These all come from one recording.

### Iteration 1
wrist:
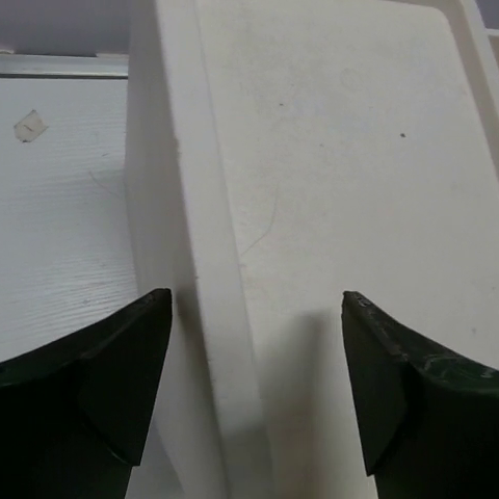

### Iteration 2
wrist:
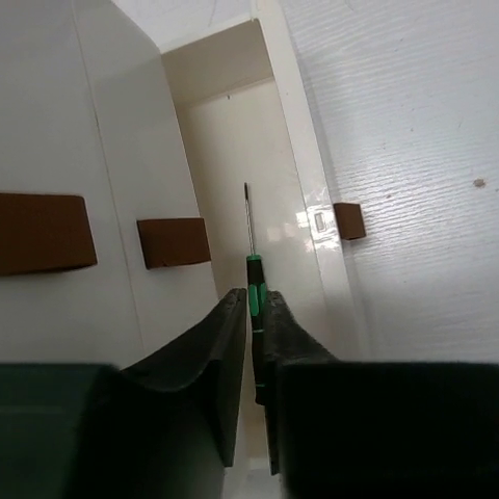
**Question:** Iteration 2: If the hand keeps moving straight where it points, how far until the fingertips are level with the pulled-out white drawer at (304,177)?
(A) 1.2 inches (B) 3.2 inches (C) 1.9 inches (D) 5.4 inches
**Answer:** (B) 3.2 inches

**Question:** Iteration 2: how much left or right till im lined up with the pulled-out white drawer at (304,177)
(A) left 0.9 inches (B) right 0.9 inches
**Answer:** (B) right 0.9 inches

